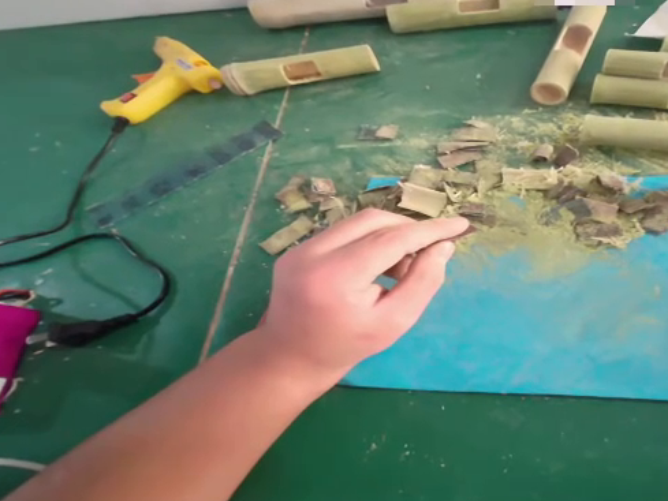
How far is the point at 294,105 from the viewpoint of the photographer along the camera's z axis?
457 millimetres

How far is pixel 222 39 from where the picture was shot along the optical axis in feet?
1.842

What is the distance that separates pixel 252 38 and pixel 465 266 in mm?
425

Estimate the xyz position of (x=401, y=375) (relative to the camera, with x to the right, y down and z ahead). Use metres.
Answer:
(0.041, 0.104, 0.278)

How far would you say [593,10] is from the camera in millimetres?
358

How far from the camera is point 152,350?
37.0cm

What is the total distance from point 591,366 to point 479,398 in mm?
72

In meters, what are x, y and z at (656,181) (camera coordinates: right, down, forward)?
(0.227, -0.069, 0.270)

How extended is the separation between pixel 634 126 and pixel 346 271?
0.251 metres

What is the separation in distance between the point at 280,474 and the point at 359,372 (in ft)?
0.279

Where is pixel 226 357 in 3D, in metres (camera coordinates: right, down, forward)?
(-0.051, 0.075, 0.265)

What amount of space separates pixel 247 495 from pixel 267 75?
43.0 centimetres

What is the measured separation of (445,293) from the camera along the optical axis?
0.970 ft

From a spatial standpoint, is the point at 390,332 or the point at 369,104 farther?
the point at 369,104

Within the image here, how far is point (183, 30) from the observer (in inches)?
23.47

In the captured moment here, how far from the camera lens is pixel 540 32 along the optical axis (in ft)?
1.313

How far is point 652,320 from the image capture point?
0.226 meters

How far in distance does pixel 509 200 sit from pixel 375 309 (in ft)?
0.531

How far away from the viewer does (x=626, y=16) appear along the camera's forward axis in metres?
0.369
